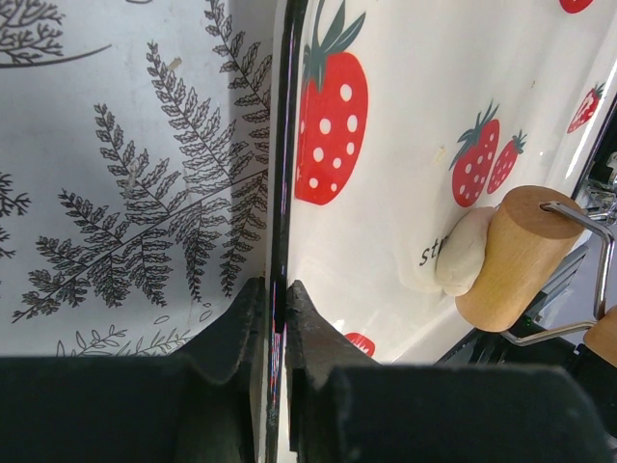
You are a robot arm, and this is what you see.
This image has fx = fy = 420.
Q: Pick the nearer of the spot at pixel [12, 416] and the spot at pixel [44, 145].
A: Depth-wise, of the spot at pixel [12, 416] and the spot at pixel [44, 145], the nearer is the spot at pixel [12, 416].
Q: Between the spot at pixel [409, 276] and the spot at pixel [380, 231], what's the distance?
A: The straight-line distance between the spot at pixel [409, 276] and the spot at pixel [380, 231] is 5.5 cm.
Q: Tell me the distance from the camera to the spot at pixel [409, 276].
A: From the viewpoint of this photo, the spot at pixel [409, 276] is 23.5 cm away.
